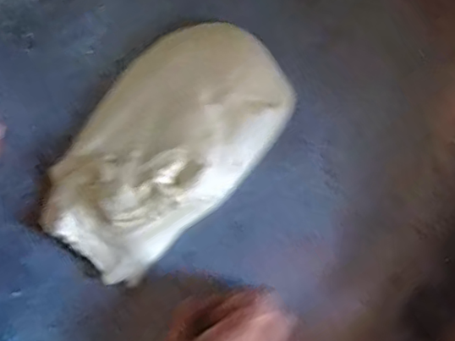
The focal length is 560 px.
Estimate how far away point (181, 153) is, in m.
0.451
